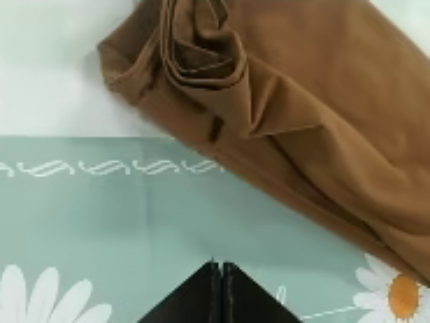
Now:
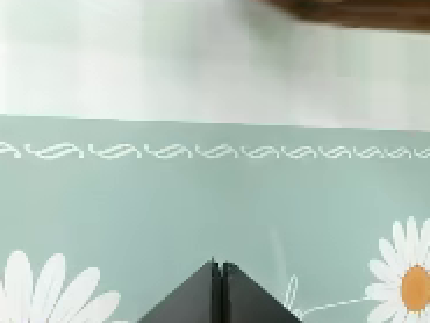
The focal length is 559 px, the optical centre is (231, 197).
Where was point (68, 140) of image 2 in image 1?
[59, 158]
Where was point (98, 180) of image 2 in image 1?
[89, 196]
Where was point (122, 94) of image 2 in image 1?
[110, 113]
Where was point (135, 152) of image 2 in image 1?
[124, 168]
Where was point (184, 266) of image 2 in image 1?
[174, 277]
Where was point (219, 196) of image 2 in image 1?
[207, 209]
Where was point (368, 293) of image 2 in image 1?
[356, 303]
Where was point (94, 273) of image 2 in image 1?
[86, 285]
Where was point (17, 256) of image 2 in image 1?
[12, 271]
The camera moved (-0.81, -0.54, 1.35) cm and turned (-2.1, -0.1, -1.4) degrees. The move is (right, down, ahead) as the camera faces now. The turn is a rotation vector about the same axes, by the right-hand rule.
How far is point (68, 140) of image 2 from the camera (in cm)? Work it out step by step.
Same point in image 1: (59, 158)
Lens distortion: small
With the camera's turn undone = (59, 158) rotated by (2.1, 0.1, 1.4) degrees = (61, 133)
Parallax in x = 61 - 68 = -7 px, too small to triangulate
Estimated depth ≈ 31.2 cm
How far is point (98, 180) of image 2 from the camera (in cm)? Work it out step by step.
Same point in image 1: (89, 196)
Lens distortion: small
With the camera's turn undone = (89, 196) rotated by (2.1, 0.1, 1.4) degrees = (90, 172)
Parallax in x = 90 - 98 = -8 px, too small to triangulate
Estimated depth ≈ 32.1 cm
